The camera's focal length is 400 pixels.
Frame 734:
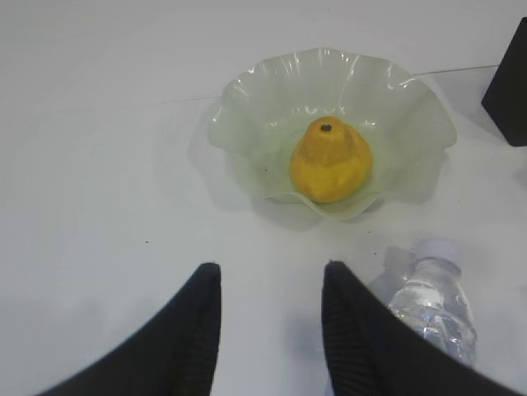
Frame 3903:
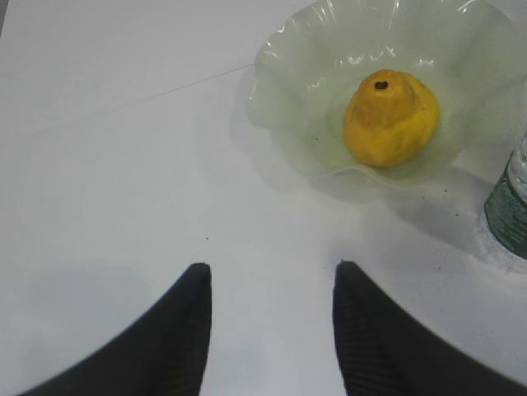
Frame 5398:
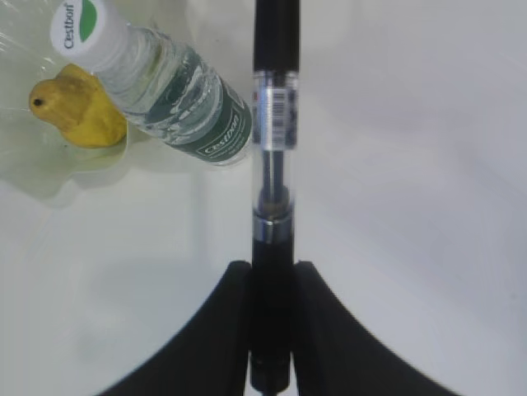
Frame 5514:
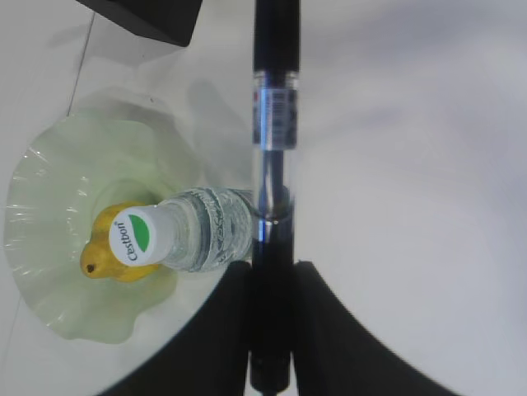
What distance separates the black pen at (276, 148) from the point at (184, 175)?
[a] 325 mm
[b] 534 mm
[a]
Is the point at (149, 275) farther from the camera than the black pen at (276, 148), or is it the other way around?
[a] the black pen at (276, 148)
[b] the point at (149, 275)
[b]
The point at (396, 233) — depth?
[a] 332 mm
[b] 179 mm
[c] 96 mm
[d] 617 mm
[a]
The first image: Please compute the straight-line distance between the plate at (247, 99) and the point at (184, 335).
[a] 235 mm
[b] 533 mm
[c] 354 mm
[c]
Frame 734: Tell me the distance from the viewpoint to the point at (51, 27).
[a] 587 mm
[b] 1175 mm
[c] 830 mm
[a]
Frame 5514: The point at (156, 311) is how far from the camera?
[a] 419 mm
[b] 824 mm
[a]
